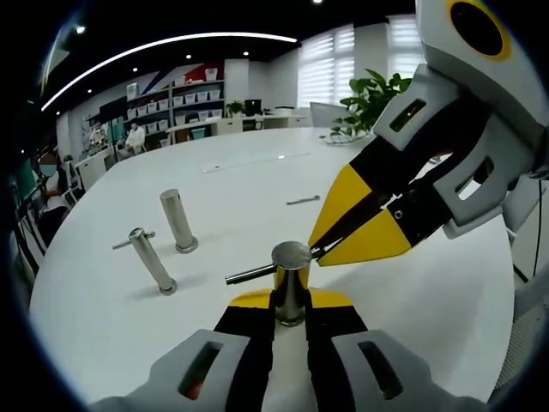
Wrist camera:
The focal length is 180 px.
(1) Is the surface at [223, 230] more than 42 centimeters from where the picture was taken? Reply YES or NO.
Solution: NO
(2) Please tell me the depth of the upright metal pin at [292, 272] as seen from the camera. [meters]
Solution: It's 0.084 meters away.
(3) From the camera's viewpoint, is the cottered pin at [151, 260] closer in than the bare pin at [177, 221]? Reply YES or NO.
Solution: YES
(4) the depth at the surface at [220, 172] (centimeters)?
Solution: Looks like 37.2 centimeters.
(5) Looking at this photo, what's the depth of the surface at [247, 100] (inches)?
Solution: About 120.2 inches from the camera.
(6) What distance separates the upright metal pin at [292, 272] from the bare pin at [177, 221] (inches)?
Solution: Best guess: 5.0 inches.
